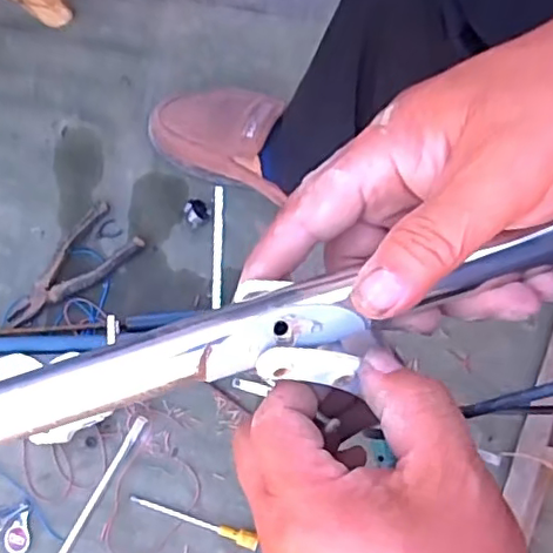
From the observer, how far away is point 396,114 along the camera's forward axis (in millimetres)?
254

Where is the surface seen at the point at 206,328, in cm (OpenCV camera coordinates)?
(-2.7, 2.0, 24.7)

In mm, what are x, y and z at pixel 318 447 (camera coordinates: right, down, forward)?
(15, 61, 233)

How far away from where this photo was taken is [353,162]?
0.833ft

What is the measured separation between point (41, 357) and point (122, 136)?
0.264 metres

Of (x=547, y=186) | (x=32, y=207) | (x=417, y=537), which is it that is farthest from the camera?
(x=32, y=207)

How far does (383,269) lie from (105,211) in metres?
0.532

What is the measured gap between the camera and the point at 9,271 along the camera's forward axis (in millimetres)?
696

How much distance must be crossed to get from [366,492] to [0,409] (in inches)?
5.43

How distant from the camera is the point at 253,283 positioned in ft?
0.865

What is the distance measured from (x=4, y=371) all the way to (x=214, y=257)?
0.254 meters

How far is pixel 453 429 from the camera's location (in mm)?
232

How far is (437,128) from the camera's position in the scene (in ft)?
0.798

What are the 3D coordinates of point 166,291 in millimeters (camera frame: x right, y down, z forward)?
(-120, 18, 700)

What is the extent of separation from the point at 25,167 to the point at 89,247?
0.388ft

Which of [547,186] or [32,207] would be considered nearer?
[547,186]

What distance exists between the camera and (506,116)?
23.1cm

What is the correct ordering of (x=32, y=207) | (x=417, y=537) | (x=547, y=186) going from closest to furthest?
1. (x=417, y=537)
2. (x=547, y=186)
3. (x=32, y=207)

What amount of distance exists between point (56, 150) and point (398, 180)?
56.5 centimetres

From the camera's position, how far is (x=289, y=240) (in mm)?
261

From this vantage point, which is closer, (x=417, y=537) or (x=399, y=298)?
(x=417, y=537)

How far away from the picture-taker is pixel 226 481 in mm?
669
